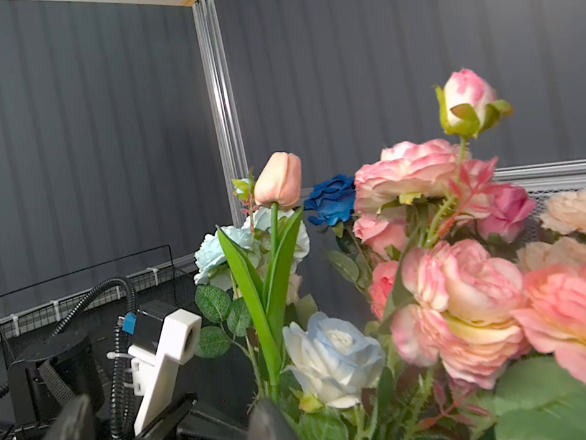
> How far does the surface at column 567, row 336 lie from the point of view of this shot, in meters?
0.226 meters.
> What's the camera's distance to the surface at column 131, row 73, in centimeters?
83.6 centimeters.
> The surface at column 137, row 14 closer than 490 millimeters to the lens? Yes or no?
No.
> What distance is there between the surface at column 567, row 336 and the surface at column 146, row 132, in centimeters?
80.0 centimeters.
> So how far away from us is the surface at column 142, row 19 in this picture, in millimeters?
860 millimeters.
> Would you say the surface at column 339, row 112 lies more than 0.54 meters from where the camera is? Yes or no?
Yes.
